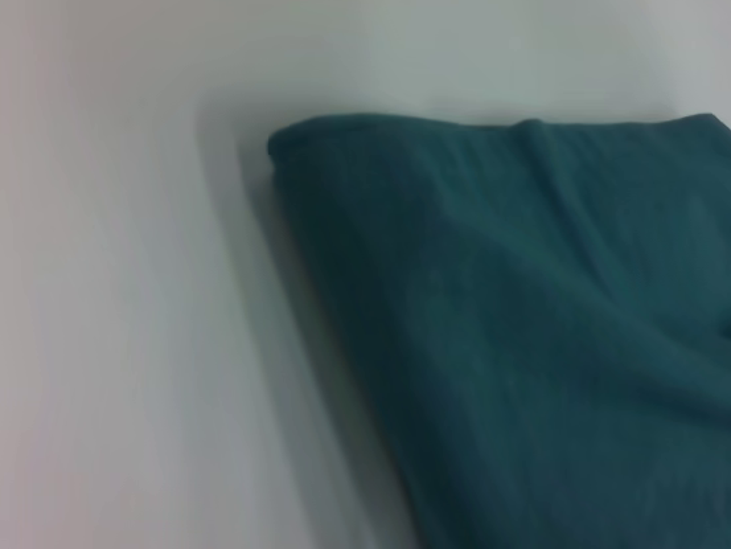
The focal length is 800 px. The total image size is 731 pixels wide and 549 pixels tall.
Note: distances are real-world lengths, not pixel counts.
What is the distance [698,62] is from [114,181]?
381 mm

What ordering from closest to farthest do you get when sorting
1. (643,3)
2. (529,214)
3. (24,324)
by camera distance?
1. (24,324)
2. (529,214)
3. (643,3)

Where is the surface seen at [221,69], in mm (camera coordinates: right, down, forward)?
(-43, -61, 241)

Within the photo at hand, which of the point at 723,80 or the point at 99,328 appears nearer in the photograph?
the point at 99,328

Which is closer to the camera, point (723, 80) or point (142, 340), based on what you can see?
point (142, 340)

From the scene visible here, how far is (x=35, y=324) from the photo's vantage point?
0.185m

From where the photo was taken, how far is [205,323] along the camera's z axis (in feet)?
0.698

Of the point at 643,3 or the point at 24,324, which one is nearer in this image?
the point at 24,324

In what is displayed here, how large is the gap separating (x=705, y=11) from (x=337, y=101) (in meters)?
0.338

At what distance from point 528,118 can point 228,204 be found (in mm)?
157

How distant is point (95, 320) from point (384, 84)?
140 mm

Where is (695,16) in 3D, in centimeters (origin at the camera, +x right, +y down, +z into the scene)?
(19.9, -15.5, 49.2)

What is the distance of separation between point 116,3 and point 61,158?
0.172 feet

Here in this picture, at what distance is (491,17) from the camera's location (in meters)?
0.344

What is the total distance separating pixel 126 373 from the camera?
0.196 m

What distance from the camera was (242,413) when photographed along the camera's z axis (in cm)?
21.2

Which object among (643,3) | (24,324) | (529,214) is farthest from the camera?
(643,3)

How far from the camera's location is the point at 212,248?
22.2cm

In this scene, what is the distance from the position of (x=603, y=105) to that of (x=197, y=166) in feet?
0.756

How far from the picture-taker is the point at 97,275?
19.8 centimetres

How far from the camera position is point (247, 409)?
214mm

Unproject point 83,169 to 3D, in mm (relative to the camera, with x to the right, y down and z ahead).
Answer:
(-71, -26, 204)

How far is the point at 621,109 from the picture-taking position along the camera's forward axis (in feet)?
1.297
